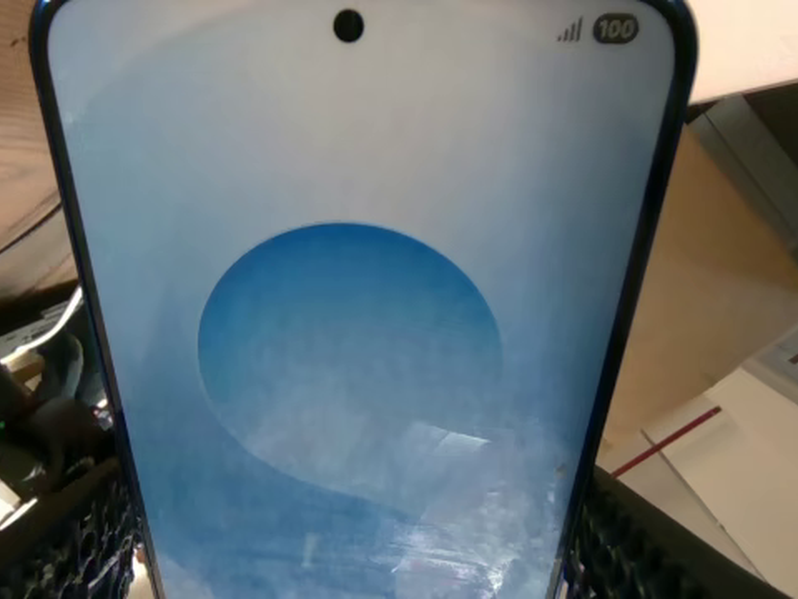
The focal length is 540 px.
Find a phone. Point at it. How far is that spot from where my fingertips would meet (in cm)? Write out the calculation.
Where the fingertips would meet: pixel (352, 491), depth ~ 9.5 cm
Phone: pixel (363, 172), depth ~ 6.7 cm
Ahead = object depth - fingertip depth = 6.7 - 9.5 = -2.8 cm
Right of the fingertips ~ 0.2 cm
Down from the fingertips ~ -5.0 cm
Total distance = sqrt(ahead**2 + right**2 + down**2) = sqrt((-2.8)**2 + 0.2**2 + (-5.0)**2) = 5.7 cm
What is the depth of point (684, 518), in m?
2.657
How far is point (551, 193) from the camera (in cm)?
6.7
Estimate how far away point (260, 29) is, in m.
0.061
